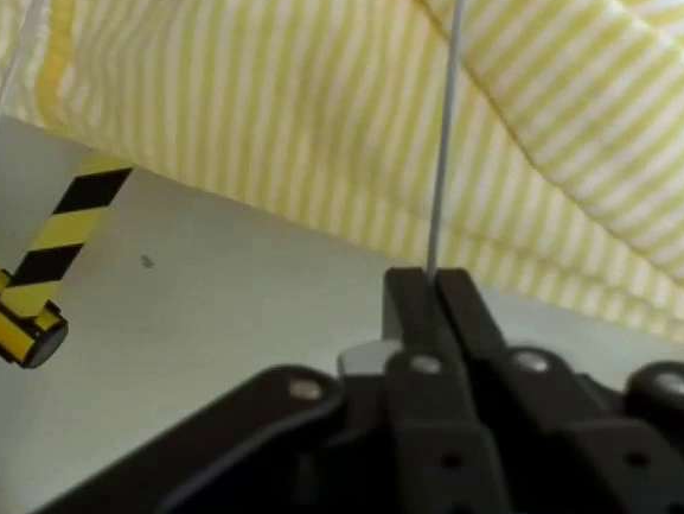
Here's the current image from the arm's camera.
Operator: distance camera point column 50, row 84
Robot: Roughly 31.7 cm.
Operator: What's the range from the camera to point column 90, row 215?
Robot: Roughly 93.3 cm.
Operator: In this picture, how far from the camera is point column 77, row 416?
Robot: Roughly 147.1 cm.
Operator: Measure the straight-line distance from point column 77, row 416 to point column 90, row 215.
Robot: Roughly 64.9 cm.
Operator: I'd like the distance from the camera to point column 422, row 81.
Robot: Roughly 27.3 cm.
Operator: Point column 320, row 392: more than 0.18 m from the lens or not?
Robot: No.
